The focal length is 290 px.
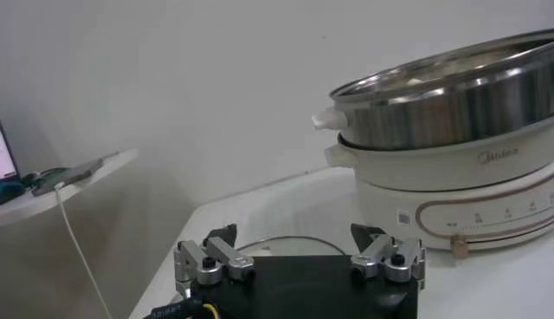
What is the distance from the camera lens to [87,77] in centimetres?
71.3

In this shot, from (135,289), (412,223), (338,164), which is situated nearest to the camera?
(412,223)

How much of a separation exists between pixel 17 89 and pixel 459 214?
99.3 cm

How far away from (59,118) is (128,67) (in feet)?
0.784

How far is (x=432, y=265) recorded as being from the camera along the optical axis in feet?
1.150

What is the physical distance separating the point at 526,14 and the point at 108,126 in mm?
1074

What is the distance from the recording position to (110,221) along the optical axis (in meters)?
0.824

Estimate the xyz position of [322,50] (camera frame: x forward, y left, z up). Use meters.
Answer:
(0.699, -0.105, 0.274)

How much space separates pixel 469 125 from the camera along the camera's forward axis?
0.939ft

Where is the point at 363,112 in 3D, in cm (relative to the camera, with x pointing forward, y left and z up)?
(34.9, -10.4, 6.1)

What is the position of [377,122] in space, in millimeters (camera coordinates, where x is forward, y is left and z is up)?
(339, -117, 47)

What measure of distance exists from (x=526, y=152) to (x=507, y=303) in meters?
0.155

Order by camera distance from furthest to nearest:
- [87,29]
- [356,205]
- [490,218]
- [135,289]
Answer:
[135,289], [87,29], [356,205], [490,218]

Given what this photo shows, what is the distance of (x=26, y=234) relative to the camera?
0.832 metres

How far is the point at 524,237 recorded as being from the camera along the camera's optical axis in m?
0.324

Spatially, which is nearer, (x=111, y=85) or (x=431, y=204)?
(x=431, y=204)

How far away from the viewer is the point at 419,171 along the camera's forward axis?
0.329m

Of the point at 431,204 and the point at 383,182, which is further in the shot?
the point at 383,182

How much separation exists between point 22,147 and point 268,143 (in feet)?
2.196

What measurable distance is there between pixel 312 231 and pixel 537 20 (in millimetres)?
742

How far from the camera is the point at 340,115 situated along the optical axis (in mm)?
394

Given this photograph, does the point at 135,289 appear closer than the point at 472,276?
No

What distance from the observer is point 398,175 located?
1.148ft
